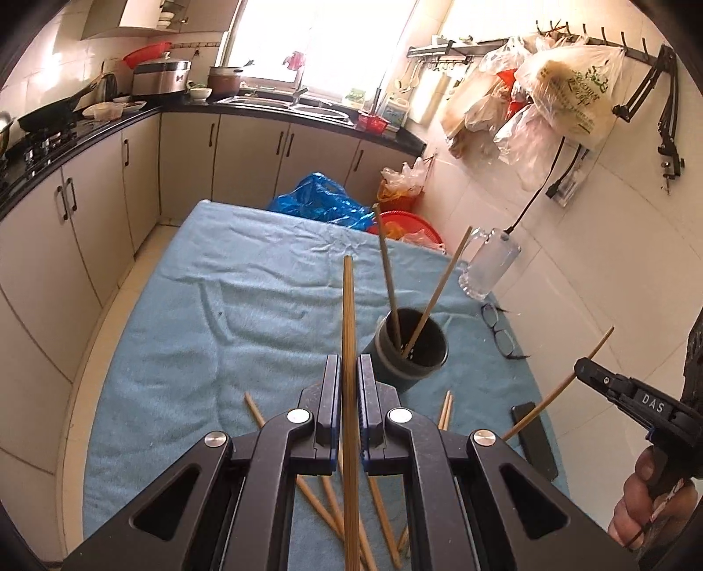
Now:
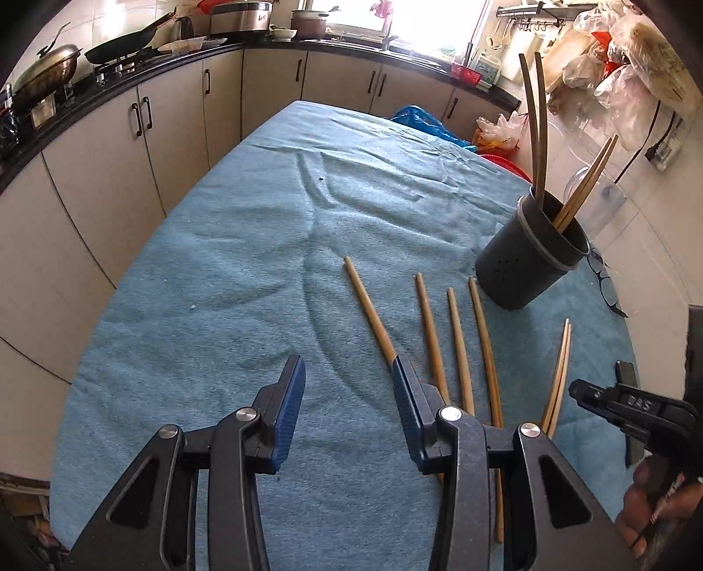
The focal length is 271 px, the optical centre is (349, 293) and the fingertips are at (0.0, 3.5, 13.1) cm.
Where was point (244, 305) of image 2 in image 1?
[183, 438]
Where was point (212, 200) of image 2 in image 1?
[141, 346]
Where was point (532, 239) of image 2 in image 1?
[384, 362]
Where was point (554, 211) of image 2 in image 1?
[413, 325]
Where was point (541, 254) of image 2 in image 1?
[393, 373]
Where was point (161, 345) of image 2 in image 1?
[138, 472]
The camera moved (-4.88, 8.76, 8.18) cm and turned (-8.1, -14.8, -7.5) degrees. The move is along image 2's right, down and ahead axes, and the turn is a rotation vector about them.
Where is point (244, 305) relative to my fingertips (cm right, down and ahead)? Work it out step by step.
Match in image 1: (183, 438)
Lens distortion: too large to triangulate
Depth ~ 18.1 cm
Right of the camera ~ -7.5 cm
Down from the camera ~ 0.9 cm
Offset = (right, down, depth) - fingertips = (-7.5, 0.9, 18.1) - (0.0, 3.5, 13.1) = (-7.5, -2.6, 5.0) cm
If I closed now, would that point be between the fingertips? no
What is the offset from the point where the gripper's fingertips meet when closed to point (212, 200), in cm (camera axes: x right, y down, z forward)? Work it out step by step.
Match in image 1: (141, 346)
Lens distortion: too large to triangulate
Depth ~ 23.1 cm
Right of the camera ~ -13.6 cm
Down from the camera ~ -9.2 cm
Offset = (right, down, depth) - fingertips = (-13.6, -9.2, 23.1) - (0.0, 3.5, 13.1) = (-13.6, -12.7, 10.0) cm
If I closed now, would that point be between the fingertips? no
